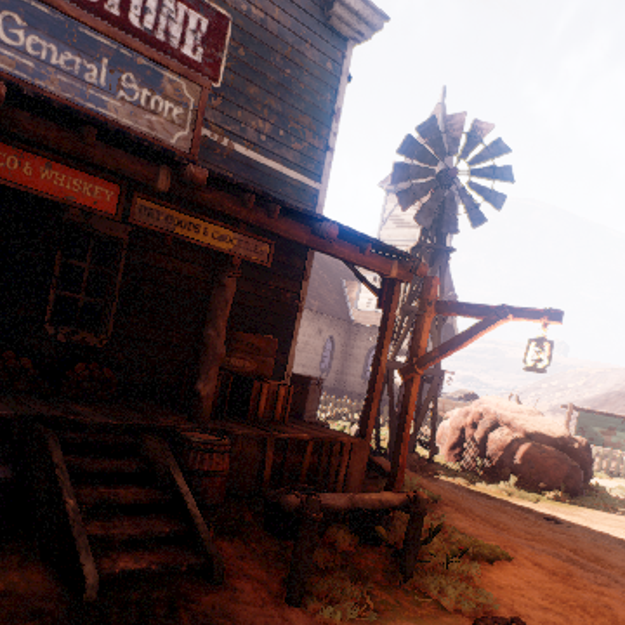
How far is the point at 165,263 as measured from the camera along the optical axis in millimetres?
7973

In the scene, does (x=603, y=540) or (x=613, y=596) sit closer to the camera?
(x=613, y=596)

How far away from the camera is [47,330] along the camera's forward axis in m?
6.66

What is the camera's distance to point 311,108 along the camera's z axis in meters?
9.89

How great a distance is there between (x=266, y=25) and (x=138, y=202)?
195 inches

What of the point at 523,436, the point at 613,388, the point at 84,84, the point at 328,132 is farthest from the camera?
the point at 613,388

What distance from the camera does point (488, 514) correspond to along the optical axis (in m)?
10.0

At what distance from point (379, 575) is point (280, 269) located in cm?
540

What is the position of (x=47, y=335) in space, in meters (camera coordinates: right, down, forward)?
(-3.42, 0.30, 6.70)

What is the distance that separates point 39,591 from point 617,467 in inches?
852

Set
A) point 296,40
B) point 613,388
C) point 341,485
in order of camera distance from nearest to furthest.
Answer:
point 341,485, point 296,40, point 613,388

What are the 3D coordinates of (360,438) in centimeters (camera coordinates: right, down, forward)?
(67, 194, 851)

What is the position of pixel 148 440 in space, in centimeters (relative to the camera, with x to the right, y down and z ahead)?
(-169, 131, 538)

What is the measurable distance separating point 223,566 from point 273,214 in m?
3.90

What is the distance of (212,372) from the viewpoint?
21.1ft

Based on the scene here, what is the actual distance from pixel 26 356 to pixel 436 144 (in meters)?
10.9

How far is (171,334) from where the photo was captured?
26.6 feet

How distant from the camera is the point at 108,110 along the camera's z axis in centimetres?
524

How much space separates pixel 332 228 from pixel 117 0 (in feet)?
13.4

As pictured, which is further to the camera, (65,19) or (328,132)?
(328,132)

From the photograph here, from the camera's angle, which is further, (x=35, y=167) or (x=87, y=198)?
(x=87, y=198)

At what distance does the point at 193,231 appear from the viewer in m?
6.02

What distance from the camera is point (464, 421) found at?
1612 centimetres
